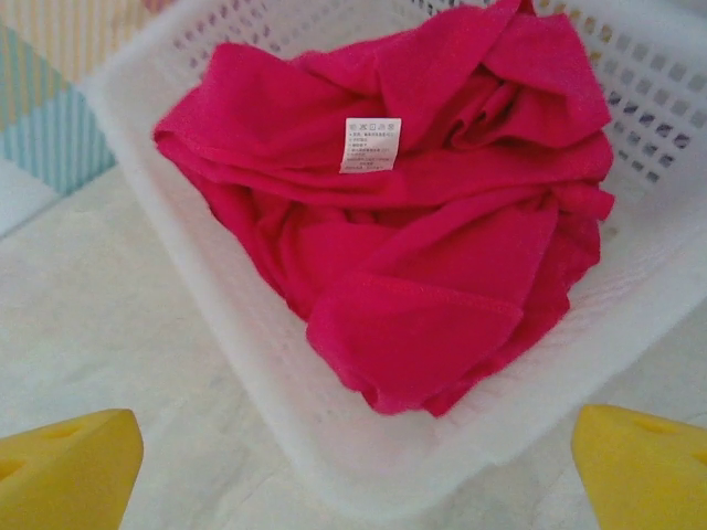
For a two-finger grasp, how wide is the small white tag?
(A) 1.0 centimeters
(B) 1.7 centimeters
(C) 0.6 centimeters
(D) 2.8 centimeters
D
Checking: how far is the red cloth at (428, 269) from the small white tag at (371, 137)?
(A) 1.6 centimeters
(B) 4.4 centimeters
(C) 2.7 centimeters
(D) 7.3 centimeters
D
